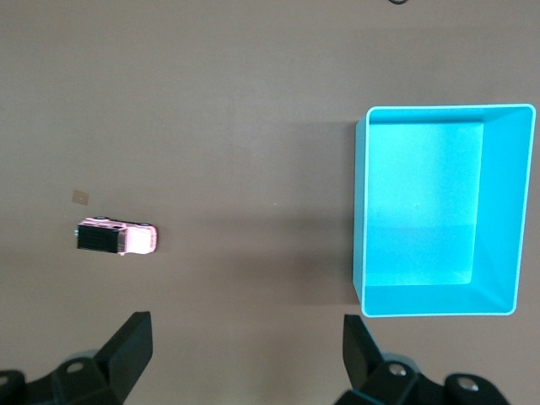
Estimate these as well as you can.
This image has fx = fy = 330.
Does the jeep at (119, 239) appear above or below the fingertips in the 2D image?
Above
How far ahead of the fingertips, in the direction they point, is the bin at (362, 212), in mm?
338 mm
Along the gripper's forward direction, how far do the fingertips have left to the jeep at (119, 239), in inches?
14.1 in
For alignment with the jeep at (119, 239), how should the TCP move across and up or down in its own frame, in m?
Left: 0.231 m, down: 0.039 m
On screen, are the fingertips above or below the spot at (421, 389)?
Above
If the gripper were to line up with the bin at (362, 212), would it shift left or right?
Right
